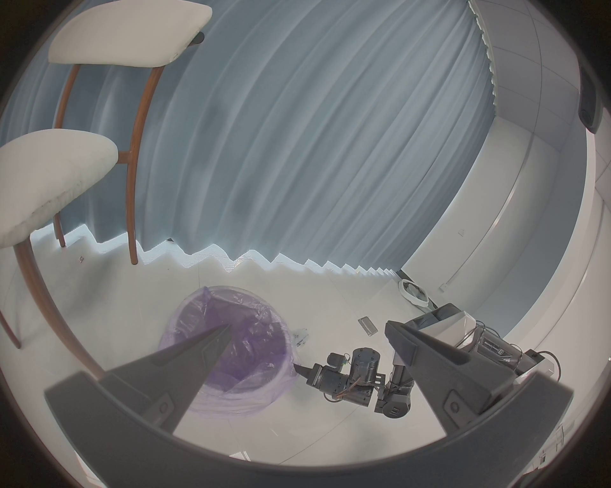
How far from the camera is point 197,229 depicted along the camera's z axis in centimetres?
55.4

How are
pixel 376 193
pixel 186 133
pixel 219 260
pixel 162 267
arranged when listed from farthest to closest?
pixel 376 193, pixel 219 260, pixel 162 267, pixel 186 133

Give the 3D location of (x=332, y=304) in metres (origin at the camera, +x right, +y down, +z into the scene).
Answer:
(0.157, 0.338, 0.893)

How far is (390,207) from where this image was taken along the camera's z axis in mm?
1066

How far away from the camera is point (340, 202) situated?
2.717 feet

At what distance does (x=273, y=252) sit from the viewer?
0.850 m

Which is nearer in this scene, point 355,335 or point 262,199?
point 262,199

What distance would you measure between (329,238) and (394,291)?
3.484ft

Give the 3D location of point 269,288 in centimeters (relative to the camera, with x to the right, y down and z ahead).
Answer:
(-16.4, 20.7, 75.4)

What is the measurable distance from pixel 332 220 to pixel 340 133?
0.430 m

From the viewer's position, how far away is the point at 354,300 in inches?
41.29

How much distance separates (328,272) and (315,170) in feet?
2.410

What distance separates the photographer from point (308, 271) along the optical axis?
105.3 centimetres

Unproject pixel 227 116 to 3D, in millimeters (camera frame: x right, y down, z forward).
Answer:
(-221, -368, 374)

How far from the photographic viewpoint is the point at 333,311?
0.848 meters

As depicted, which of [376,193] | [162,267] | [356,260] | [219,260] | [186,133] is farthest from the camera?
[356,260]

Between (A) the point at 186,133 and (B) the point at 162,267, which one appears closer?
(A) the point at 186,133

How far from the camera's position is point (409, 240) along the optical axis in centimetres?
161.4

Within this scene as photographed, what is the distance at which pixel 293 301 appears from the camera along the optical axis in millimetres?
769

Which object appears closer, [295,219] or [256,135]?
[256,135]

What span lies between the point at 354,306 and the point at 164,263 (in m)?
1.031

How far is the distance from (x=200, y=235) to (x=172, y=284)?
0.214 meters

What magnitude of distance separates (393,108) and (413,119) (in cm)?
18.6
